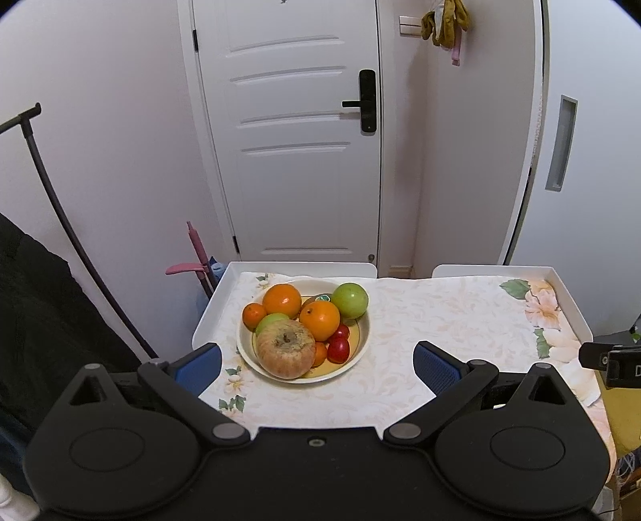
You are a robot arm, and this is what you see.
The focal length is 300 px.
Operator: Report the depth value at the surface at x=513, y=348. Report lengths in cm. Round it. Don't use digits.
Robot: thirty-nine centimetres
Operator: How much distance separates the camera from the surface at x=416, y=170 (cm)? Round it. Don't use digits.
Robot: one hundred twenty-three centimetres
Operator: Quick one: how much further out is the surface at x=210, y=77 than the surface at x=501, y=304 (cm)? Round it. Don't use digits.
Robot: fifty-six centimetres
